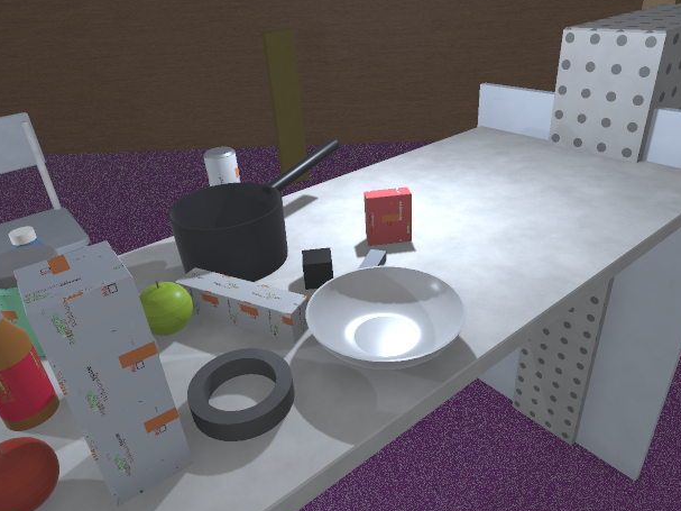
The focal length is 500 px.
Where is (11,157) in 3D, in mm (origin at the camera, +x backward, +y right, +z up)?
(-1889, -1249, 371)

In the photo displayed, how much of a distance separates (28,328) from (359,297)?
1.311 feet

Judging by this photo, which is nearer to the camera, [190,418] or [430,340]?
[190,418]

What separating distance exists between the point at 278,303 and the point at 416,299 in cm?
17.5

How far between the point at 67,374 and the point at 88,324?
41mm

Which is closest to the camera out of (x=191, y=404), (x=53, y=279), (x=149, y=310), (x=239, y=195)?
(x=53, y=279)

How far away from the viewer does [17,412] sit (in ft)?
1.657

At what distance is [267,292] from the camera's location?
62.7 cm

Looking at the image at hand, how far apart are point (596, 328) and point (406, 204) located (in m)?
0.742

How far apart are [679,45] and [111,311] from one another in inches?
42.55

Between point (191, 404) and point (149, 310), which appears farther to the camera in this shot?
point (149, 310)

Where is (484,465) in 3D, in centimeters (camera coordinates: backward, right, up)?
(-140.8, 40.0, -58.5)

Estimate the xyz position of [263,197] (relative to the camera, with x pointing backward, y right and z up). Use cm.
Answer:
(-81.9, -12.7, 9.6)

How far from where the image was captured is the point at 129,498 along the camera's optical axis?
0.438m

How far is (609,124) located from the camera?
1030 millimetres

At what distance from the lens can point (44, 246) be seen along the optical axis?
619 millimetres

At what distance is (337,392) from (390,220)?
330mm

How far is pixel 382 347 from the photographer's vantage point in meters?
0.584

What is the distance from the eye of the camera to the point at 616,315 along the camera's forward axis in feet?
3.945

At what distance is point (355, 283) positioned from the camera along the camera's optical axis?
25.79 inches

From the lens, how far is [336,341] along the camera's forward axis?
0.588 meters

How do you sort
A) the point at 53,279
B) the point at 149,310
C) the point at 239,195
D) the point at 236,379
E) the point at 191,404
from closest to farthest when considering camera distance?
the point at 53,279 < the point at 191,404 < the point at 236,379 < the point at 149,310 < the point at 239,195

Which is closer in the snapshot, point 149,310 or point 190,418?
point 190,418
